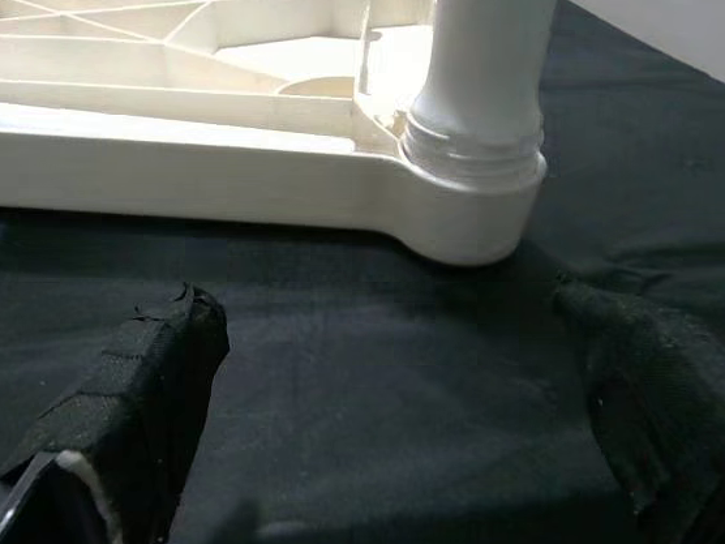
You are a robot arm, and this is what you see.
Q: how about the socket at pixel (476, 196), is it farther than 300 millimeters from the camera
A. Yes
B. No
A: B
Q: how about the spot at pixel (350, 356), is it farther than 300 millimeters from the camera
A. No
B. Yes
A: A
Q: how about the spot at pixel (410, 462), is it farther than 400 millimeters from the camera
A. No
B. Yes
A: A
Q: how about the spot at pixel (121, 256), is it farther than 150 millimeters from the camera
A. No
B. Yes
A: B
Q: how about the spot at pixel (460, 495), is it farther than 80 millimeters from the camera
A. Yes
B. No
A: A
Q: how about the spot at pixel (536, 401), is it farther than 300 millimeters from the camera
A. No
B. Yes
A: A
